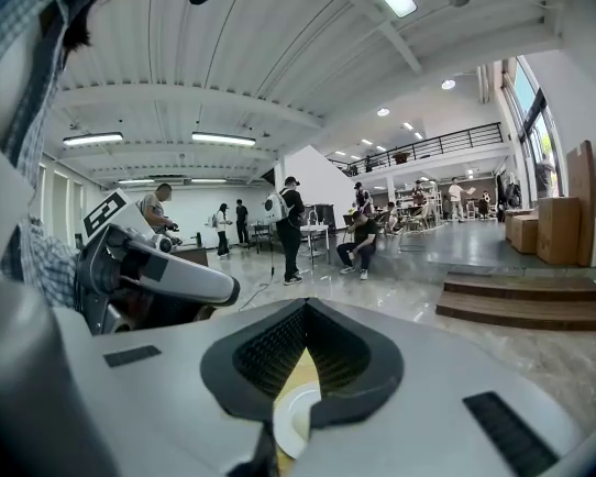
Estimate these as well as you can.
closest between the point at <293, 283> and the point at <422, 314>: point at <422, 314>
the point at <386, 285> depth (from camera) (m): 1.98
the point at <311, 103> vs the point at <230, 272> closest: point at <311, 103>
the point at <445, 296> depth value (m): 1.32
the point at <198, 204> camera range (m): 5.04
the point at <422, 314> / the point at <230, 272> distance (m): 3.24
distance between the point at <198, 204> and the point at <293, 283> (m): 4.47
